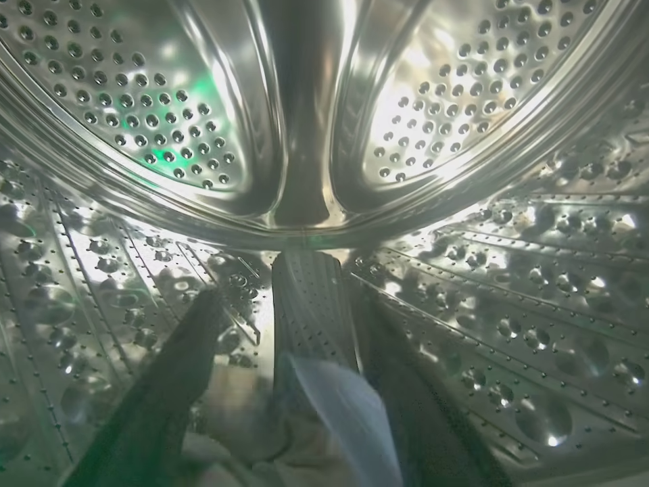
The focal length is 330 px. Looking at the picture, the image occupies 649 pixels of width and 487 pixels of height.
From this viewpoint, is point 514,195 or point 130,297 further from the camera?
point 514,195

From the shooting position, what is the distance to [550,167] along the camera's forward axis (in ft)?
0.931

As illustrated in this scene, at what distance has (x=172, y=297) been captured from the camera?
0.246 metres

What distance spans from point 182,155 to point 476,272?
0.264 meters

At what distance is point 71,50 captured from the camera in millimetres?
224

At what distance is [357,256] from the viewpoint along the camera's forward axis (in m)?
0.327

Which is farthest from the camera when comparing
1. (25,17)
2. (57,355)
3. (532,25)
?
(532,25)

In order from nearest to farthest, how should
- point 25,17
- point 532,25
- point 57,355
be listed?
point 57,355 < point 25,17 < point 532,25

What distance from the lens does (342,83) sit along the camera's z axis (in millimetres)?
253

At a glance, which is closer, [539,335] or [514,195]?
[539,335]

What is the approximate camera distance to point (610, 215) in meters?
0.232

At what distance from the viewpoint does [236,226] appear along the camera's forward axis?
32.2cm

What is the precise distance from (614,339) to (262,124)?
27.5cm

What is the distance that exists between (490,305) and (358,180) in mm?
154

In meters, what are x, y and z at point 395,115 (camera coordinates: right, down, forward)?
(0.058, -0.107, 0.288)

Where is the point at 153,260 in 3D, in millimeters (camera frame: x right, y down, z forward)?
(-141, 14, 261)

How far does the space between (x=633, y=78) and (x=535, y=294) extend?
0.572 ft

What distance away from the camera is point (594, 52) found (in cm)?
26.8

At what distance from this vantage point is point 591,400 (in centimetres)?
18.6

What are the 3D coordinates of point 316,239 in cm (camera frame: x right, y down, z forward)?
(-0.9, -0.4, 33.5)

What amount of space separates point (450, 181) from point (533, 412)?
8.03 inches

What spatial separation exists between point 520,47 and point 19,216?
1.266ft

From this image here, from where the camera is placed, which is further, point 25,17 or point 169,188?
point 169,188
